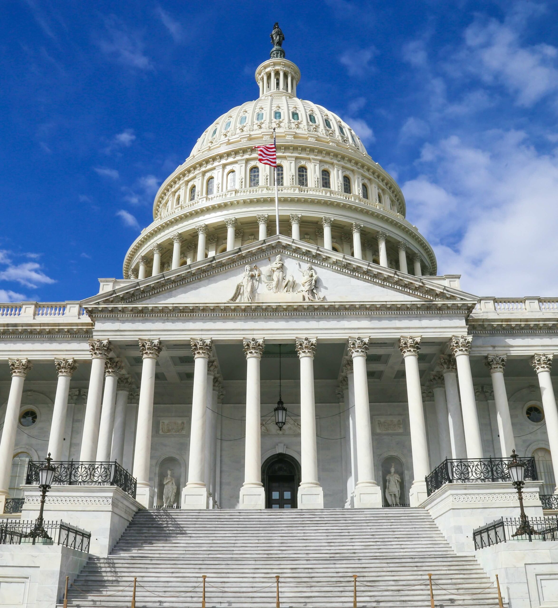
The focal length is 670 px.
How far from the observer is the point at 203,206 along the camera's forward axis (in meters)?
58.2

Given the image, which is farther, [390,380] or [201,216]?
[201,216]

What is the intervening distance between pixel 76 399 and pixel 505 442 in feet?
85.5

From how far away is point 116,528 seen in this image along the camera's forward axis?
1027 inches

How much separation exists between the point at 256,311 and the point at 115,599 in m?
17.2

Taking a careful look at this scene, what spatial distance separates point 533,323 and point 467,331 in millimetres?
5646

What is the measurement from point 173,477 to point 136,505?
1306cm

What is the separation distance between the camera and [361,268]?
35.7 metres

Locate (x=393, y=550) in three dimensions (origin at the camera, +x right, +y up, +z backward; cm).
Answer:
(423, -909, -2483)

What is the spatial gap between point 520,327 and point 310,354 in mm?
12815

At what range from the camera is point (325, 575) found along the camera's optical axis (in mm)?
22344

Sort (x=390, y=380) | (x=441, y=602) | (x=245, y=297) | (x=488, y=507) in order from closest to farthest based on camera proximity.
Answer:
(x=441, y=602), (x=488, y=507), (x=245, y=297), (x=390, y=380)

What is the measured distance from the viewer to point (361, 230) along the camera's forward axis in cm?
5825

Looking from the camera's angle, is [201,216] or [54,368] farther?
[201,216]

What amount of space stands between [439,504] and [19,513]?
20649 millimetres

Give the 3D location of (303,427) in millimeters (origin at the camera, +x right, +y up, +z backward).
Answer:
(1228, -6087, -33125)

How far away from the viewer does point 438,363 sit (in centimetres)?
3791

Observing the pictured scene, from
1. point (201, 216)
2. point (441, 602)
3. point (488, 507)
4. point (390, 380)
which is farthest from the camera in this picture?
point (201, 216)

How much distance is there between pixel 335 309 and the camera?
35125 mm

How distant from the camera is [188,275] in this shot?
3550 centimetres

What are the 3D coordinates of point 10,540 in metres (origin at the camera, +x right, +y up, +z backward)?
(-8.54, -7.54, -21.42)

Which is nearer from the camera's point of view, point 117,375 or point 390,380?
point 117,375

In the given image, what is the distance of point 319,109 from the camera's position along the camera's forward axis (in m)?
70.6
